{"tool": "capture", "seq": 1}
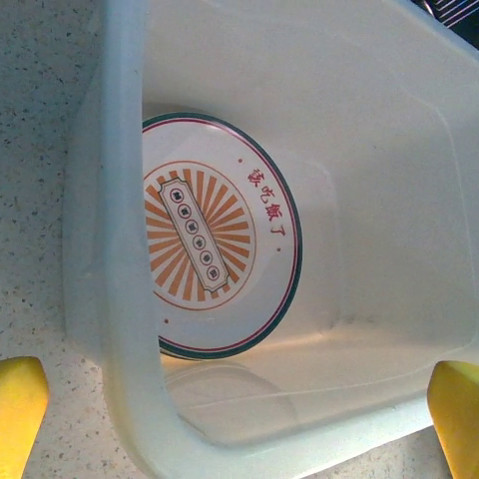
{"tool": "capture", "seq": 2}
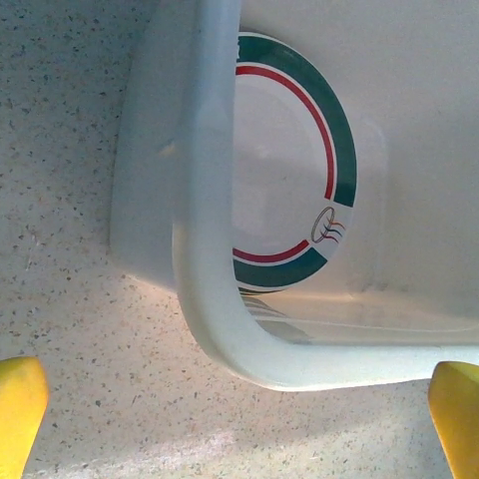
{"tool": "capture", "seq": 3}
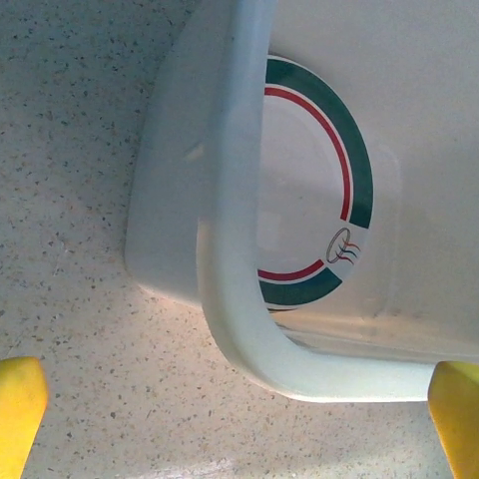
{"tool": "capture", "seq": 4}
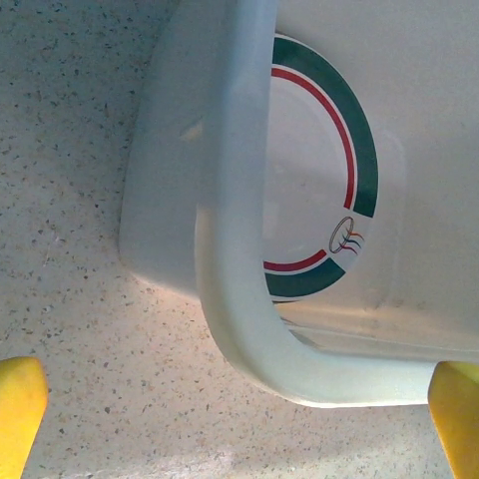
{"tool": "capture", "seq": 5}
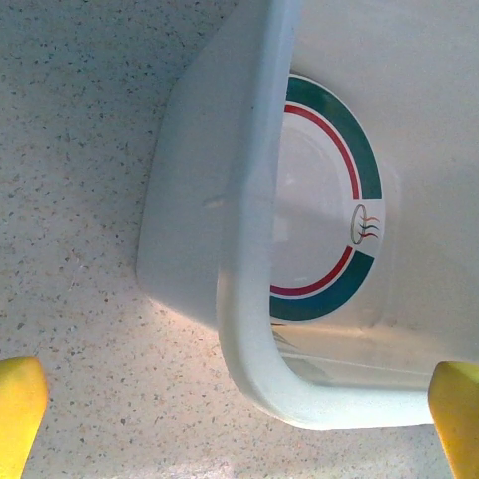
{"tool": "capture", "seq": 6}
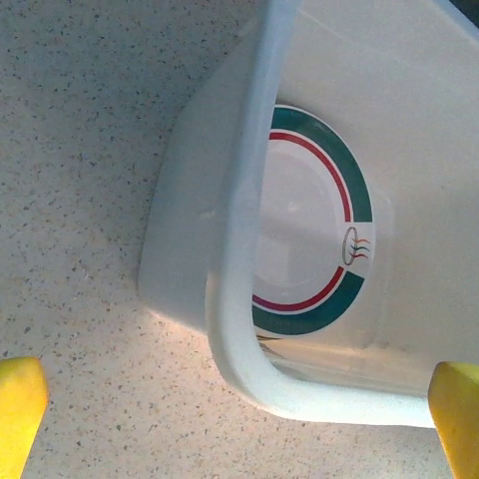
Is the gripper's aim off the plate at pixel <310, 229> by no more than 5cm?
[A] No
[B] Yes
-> A
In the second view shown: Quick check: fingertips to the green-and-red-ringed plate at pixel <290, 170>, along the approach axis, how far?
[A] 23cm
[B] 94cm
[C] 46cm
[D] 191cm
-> A
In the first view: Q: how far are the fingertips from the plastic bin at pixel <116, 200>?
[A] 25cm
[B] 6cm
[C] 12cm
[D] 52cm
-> B
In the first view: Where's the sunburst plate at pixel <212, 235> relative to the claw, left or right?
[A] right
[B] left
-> B
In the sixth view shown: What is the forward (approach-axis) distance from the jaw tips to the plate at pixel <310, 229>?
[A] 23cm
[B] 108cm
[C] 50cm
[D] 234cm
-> A
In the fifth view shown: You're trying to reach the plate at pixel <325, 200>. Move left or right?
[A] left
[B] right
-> B
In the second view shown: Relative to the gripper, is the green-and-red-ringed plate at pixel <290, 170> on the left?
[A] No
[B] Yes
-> A
